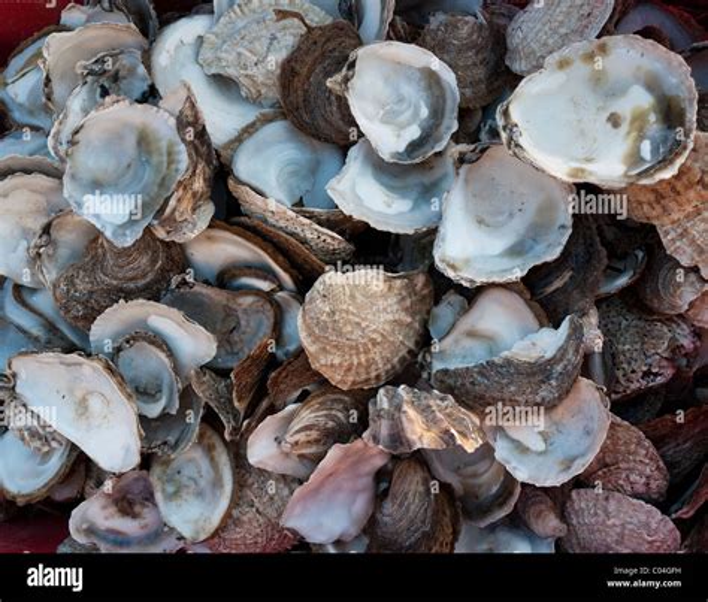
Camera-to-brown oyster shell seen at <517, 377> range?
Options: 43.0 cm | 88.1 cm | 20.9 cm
88.1 cm

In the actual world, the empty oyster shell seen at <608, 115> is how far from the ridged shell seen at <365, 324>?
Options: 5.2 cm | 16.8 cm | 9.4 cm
16.8 cm

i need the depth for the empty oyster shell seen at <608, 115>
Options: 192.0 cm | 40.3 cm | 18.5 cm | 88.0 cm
88.0 cm

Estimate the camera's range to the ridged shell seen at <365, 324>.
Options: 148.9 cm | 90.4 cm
90.4 cm

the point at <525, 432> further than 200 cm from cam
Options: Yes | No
No

